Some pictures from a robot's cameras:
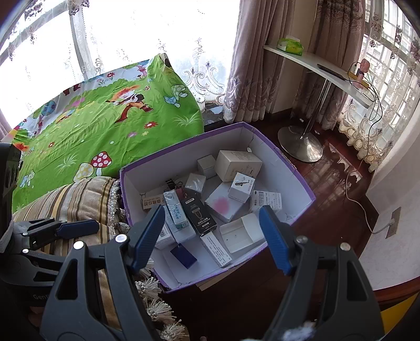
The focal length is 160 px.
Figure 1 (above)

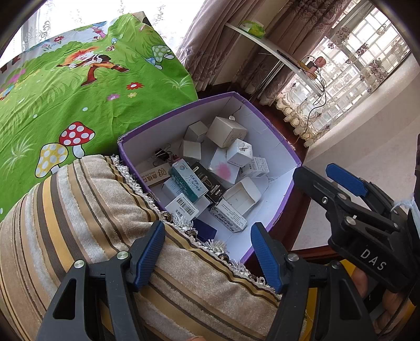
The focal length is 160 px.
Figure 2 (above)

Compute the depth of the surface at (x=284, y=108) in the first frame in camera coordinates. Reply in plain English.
Around 137.1 cm.
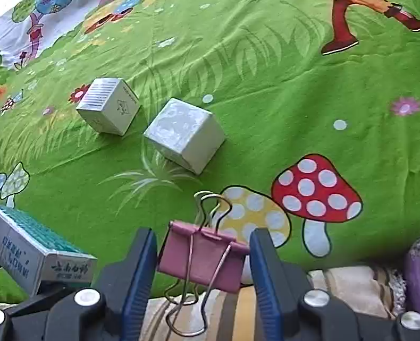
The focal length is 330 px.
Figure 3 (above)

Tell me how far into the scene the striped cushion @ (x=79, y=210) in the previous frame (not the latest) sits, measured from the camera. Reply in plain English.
Maybe 9.2 cm.
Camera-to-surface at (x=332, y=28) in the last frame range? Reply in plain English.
Approximately 27.7 cm.
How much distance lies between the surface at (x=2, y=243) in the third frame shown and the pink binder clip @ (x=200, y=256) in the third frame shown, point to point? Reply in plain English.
I get 10.1 cm.
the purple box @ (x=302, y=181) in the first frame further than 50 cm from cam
no
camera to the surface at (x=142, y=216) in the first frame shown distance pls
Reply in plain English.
29.9 cm from the camera.
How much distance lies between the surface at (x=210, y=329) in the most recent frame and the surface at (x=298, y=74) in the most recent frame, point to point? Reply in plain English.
It comes to 21.5 cm.
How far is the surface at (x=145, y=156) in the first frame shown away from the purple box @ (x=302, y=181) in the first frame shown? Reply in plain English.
30.8 cm
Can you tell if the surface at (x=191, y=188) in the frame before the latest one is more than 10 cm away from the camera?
yes
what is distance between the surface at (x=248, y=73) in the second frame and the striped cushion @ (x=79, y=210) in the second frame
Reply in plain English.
Around 170.8 cm.
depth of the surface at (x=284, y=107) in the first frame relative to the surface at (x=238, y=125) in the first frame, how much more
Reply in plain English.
98.6 cm more distance.
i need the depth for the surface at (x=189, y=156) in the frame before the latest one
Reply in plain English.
Roughly 32.0 cm.
